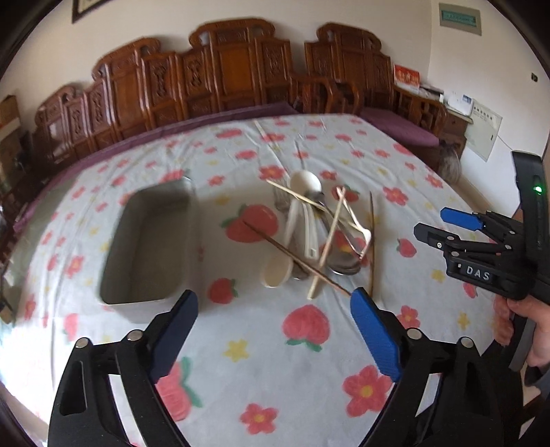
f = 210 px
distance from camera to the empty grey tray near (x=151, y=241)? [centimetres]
Approximately 29.1 centimetres.

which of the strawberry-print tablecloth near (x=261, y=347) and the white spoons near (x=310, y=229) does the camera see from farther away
The white spoons lies farther out.

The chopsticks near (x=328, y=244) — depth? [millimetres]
I'd estimate 267 millimetres.

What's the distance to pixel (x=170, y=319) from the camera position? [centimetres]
Its depth is about 8.1 centimetres.

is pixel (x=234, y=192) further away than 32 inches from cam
no

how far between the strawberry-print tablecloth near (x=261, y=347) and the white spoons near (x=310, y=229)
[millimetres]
Best guess: 157 millimetres.

